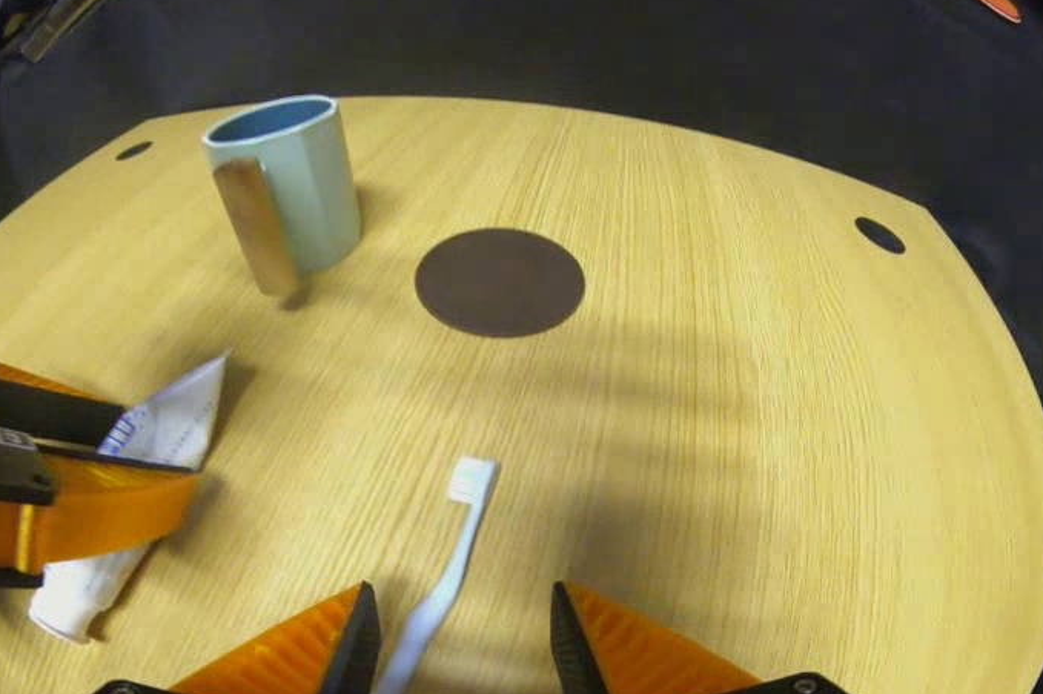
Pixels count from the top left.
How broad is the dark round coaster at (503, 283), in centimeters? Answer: Something like 9.0 cm.
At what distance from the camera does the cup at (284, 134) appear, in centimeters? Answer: 19.6 cm or so.
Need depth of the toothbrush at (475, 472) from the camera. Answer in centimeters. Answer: About 18.8 cm.
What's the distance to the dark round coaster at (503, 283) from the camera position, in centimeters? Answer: Somewhere near 25.3 cm.
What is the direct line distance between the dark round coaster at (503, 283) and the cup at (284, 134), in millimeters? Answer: I get 142 mm.
